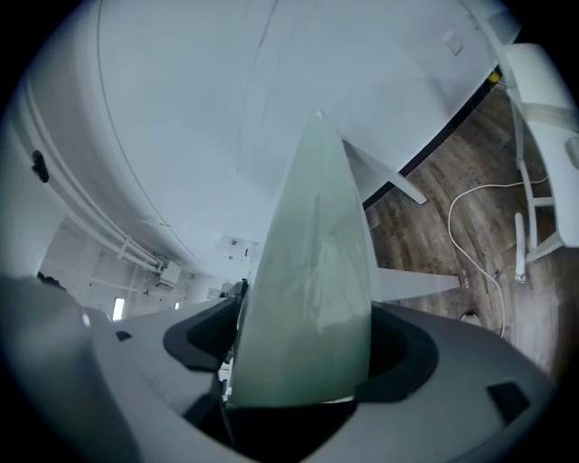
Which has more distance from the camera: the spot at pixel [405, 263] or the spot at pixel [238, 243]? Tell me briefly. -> The spot at pixel [238, 243] is the more distant one.
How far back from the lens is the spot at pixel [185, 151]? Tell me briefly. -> 0.669 m, roughly.
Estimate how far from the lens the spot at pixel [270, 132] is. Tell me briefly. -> The depth is 0.612 m.
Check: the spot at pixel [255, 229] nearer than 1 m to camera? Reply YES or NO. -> NO
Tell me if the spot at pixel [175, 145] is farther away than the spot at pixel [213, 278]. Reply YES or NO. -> NO
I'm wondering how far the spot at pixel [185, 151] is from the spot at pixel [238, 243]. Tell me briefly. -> About 1.287 m.
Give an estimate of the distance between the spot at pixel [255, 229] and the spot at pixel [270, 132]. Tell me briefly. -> 1.051 m or so.
